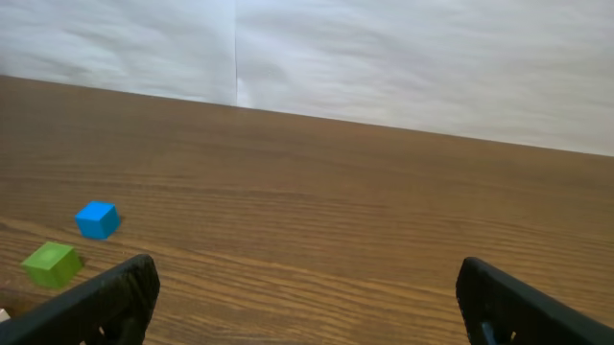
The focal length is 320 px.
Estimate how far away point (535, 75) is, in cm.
53.1
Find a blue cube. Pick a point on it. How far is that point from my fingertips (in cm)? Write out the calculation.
Where the fingertips would meet: pixel (306, 272), depth ≈ 9.9 cm
Blue cube: pixel (97, 219), depth ≈ 31.2 cm
Forward = object depth - fingertip depth = 31.2 - 9.9 = 21.3 cm
Right of the fingertips ≈ -20.8 cm
Down from the fingertips ≈ 1.4 cm
Distance = √(forward² + right² + down²) = √(21.3² + (-20.8)² + 1.4²) = 29.8 cm
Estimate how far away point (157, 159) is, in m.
0.46
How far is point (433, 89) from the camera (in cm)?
57.2
